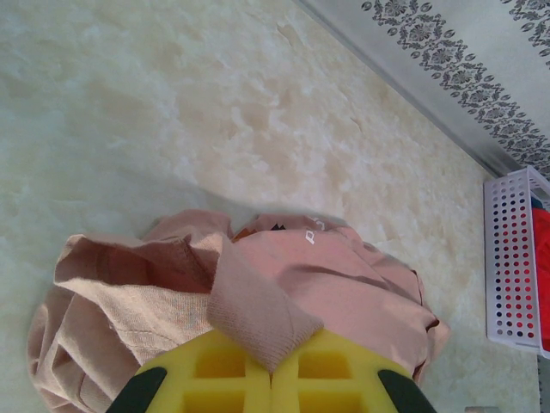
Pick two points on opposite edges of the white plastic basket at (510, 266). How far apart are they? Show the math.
Real size ≈ 31.7 cm
Edge pixels: (516, 171), (516, 348)
Apparent size = 348 − 171 = 177 px
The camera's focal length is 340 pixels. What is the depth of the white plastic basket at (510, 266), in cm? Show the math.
Distance from the camera = focal length × real size ÷ apparent size = 340 × 31.7 ÷ 177 = 60.9 cm
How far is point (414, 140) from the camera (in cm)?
57.4
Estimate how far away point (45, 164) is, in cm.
26.5
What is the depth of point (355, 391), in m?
0.059
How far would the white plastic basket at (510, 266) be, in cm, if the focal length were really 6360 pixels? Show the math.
Distance from the camera = focal length × real size ÷ apparent size = 6360 × 31.7 ÷ 177 = 1139.1 cm
